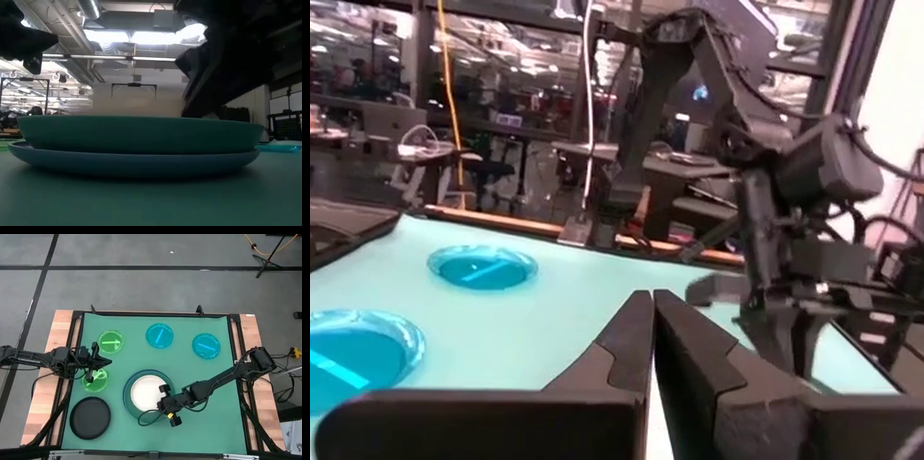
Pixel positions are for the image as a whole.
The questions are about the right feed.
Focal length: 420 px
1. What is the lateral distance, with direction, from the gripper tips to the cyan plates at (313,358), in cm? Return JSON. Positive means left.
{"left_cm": 27.8}
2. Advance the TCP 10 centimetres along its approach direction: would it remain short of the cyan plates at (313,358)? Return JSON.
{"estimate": true}
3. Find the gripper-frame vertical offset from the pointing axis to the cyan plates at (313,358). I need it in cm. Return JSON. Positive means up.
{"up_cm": -17.5}
